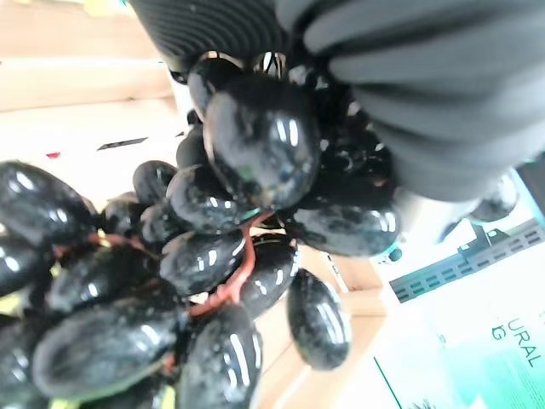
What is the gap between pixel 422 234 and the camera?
0.241 feet

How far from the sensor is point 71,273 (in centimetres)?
6.6

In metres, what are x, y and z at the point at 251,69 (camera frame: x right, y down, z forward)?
(-0.007, -0.041, 0.073)

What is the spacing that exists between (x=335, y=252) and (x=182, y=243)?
0.041 m

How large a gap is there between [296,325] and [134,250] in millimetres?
55

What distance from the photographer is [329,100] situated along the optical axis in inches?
2.74

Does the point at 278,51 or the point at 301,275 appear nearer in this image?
the point at 278,51

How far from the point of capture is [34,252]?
2.81 inches

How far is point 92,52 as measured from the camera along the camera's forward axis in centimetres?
29.6

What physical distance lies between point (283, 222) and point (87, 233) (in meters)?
0.058

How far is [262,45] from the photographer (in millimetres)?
65

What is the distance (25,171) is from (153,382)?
0.211 ft

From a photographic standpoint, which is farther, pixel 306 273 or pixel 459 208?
pixel 306 273

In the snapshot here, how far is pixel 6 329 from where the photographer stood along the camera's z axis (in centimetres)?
6.1

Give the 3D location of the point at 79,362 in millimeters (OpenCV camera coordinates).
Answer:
(-40, 29, 54)

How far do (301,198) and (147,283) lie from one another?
46 millimetres

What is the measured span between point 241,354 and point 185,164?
0.056 metres

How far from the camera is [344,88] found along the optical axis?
67 mm

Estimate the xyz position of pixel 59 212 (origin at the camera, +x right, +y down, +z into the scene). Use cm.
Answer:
(-6.0, -0.2, 7.3)

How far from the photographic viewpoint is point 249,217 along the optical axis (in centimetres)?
7.0
